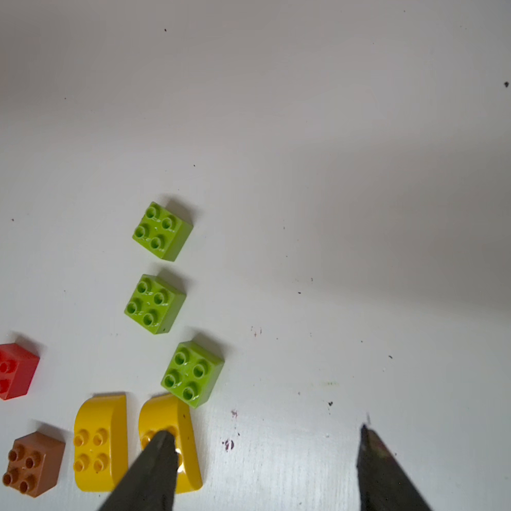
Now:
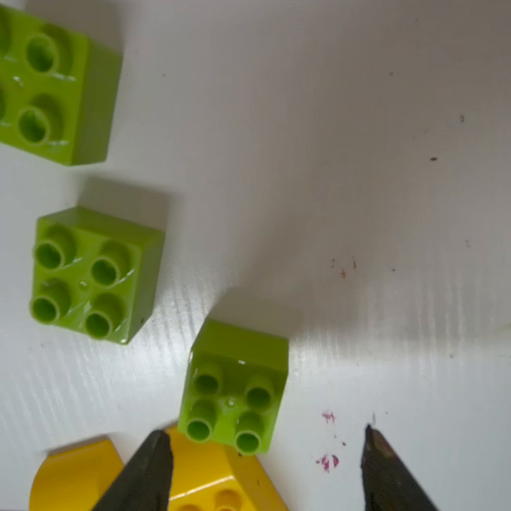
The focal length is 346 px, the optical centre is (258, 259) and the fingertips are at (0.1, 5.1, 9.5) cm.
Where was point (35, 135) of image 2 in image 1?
[155, 246]
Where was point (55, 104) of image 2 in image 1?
[164, 238]
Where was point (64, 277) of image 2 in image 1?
[142, 298]
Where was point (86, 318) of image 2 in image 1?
[144, 317]
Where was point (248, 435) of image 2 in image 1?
[189, 392]
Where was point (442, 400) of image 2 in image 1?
[292, 419]
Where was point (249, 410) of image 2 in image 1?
[193, 380]
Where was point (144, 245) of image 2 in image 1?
[176, 294]
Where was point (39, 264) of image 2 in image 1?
[136, 289]
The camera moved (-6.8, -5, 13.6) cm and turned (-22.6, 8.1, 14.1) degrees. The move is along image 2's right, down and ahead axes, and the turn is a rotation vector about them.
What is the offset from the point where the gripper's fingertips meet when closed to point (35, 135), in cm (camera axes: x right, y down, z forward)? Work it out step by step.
Same point in image 1: (155, 246)
Lens distortion: small, but non-square pixels can throw off triangulation
Depth ≈ 9.2 cm
Right of the camera ≈ -6.0 cm
Down from the camera ≈ -3.1 cm
From the fingertips = (right, down, depth) − fingertips = (-6.0, -3.1, 9.2) − (0.1, 5.1, 9.5) = (-6.1, -8.2, -0.3) cm
Between the fingers? no
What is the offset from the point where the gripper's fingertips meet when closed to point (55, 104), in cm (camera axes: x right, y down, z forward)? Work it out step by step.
Same point in image 1: (164, 238)
Lens distortion: small, but non-square pixels can throw off triangulation
Depth ≈ 9.1 cm
Right of the camera ≈ -5.4 cm
Down from the camera ≈ -3.8 cm
From the fingertips = (right, down, depth) − fingertips = (-5.4, -3.8, 9.1) − (0.1, 5.1, 9.5) = (-5.5, -8.9, -0.4) cm
Between the fingers? no
